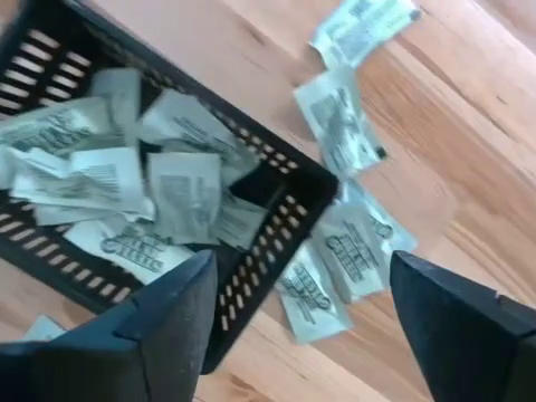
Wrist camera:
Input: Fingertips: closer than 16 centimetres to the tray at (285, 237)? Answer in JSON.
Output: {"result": true}
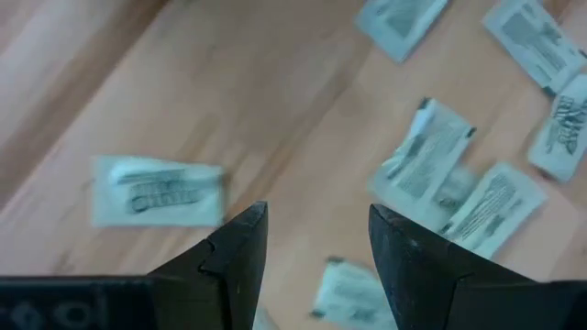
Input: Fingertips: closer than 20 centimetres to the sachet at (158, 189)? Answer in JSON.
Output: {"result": true}
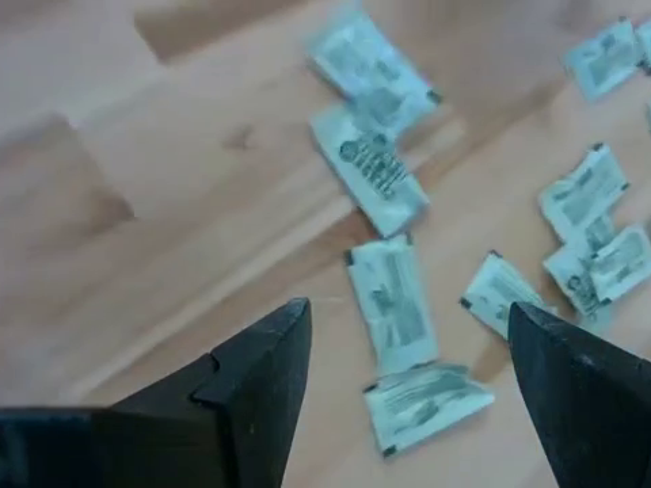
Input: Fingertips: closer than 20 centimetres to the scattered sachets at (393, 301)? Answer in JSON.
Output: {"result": true}
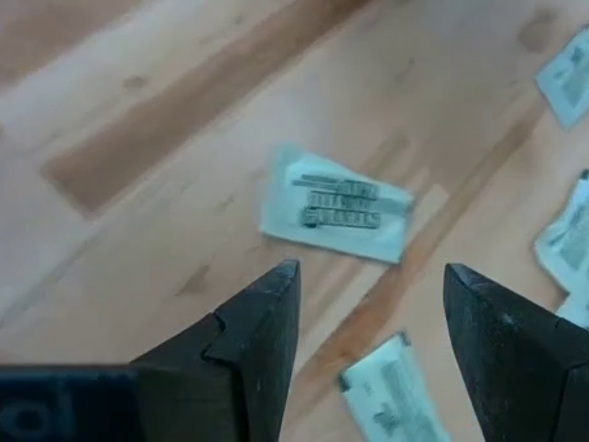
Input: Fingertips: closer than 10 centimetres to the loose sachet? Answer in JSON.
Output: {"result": true}
